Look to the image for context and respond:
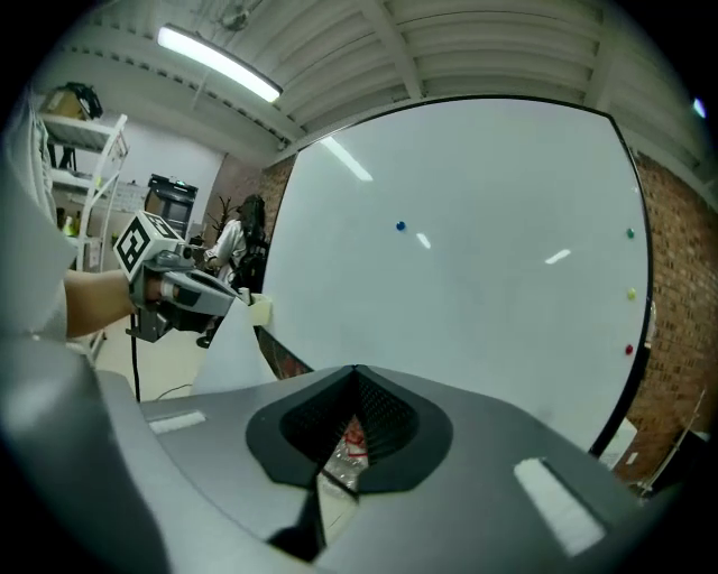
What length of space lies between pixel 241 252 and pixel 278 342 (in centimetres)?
113.0

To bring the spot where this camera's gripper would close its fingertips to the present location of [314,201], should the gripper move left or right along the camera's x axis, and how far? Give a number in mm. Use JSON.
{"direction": "left", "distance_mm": 150}

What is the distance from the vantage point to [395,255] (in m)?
0.36

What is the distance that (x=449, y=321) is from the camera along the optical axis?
29.1 centimetres

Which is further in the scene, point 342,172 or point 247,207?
point 247,207

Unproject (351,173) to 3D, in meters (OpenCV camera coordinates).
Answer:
(-0.023, -0.344, 0.467)

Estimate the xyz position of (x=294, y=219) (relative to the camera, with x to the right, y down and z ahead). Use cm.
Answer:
(-25.2, -25.5, 61.2)

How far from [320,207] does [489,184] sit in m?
0.48

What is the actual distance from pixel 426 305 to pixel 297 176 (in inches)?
28.84

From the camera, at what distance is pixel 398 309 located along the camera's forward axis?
35.0 centimetres

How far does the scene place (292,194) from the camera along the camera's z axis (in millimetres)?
650

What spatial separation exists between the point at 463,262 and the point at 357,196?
328 millimetres

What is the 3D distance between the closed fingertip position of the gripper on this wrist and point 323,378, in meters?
0.02

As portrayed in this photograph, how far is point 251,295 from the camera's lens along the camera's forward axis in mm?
636

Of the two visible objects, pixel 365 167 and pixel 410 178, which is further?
pixel 365 167

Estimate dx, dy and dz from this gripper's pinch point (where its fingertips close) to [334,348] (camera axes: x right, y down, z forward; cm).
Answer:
(-5.9, 11.8, 33.2)

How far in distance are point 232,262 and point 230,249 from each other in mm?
122

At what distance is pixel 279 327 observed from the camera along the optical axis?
0.60 m

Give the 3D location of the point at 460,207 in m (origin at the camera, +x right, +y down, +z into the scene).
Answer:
(0.202, -0.153, 0.292)

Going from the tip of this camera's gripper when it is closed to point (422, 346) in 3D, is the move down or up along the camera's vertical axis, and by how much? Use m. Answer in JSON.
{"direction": "down", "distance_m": 0.071}

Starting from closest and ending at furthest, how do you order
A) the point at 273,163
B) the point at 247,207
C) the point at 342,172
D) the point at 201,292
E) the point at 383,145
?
1. the point at 201,292
2. the point at 383,145
3. the point at 342,172
4. the point at 247,207
5. the point at 273,163

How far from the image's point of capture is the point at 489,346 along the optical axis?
24.5 centimetres

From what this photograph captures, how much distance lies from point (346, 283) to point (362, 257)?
8.0cm

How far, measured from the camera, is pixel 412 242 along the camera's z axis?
1.134 feet

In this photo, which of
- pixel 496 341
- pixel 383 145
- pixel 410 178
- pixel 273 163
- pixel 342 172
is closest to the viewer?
pixel 496 341

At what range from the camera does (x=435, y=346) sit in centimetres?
29.9

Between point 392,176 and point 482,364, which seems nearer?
point 482,364
